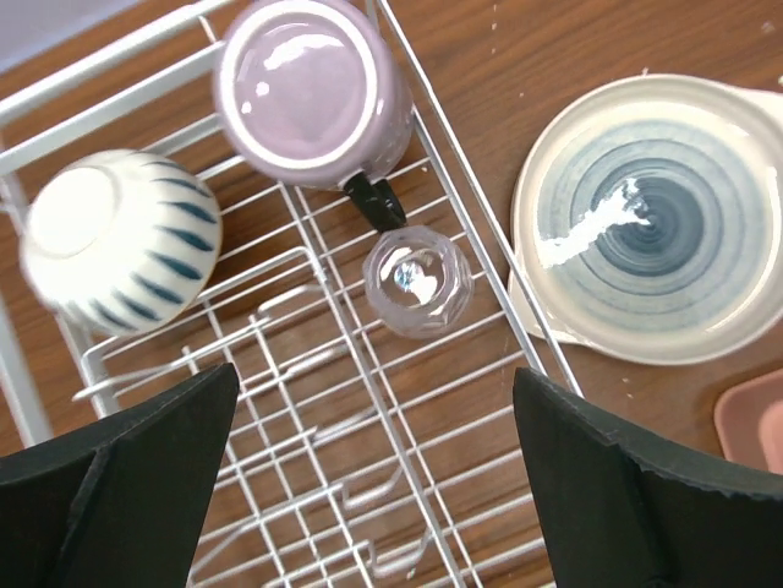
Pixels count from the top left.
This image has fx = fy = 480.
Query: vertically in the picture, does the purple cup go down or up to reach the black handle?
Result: Down.
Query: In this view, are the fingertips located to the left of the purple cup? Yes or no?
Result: No.
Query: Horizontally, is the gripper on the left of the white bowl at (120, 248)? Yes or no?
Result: No.
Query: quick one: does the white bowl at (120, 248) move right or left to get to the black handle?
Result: Right.
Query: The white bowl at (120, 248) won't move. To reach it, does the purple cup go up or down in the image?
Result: Down.
